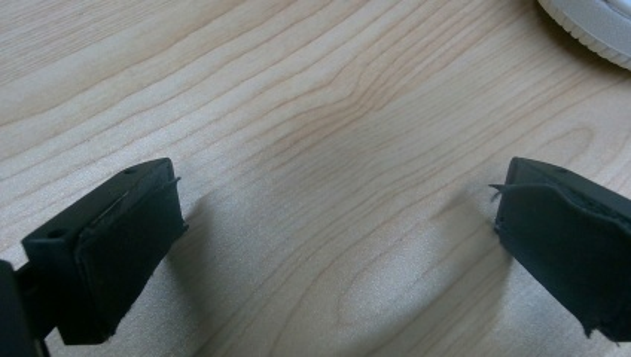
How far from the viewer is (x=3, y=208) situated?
98 millimetres

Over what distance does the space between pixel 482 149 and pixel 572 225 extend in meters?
0.047

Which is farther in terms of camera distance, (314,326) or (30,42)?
(30,42)

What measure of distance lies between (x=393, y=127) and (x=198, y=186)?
67mm

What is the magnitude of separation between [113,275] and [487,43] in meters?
0.140

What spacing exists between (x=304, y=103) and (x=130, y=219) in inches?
2.66

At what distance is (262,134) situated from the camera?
4.27 inches

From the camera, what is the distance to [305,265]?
0.093 metres

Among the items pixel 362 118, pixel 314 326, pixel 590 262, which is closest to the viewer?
pixel 590 262

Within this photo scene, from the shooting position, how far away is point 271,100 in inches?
4.46

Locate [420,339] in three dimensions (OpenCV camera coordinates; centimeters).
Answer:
(2.8, 4.3, 8.6)

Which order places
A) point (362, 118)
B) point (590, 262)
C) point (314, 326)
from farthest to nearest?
1. point (362, 118)
2. point (314, 326)
3. point (590, 262)

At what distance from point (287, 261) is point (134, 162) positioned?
2.35 inches

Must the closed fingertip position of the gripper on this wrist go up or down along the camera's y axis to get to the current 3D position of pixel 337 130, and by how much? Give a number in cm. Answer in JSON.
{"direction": "up", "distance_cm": 1.8}

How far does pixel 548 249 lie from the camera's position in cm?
7.1

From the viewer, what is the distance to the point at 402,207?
10.0 centimetres

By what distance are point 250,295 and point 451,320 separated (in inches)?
2.20

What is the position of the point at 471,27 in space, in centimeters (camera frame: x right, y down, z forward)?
(6.1, -5.9, 12.6)

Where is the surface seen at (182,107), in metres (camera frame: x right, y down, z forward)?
(-0.046, -0.025, 0.112)

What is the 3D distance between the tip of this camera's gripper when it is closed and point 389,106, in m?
0.031

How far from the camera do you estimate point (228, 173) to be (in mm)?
103

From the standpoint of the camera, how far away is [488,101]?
4.46 inches

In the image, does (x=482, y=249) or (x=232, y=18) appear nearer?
(x=482, y=249)

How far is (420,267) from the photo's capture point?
93mm

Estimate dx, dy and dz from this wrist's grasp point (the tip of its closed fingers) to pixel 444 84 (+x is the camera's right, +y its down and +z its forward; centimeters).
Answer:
(3.6, -3.6, 0.5)

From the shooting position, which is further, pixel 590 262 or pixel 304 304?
pixel 304 304

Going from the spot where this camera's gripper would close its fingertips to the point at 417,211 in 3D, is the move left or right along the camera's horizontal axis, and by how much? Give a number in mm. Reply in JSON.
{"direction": "right", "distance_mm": 21}
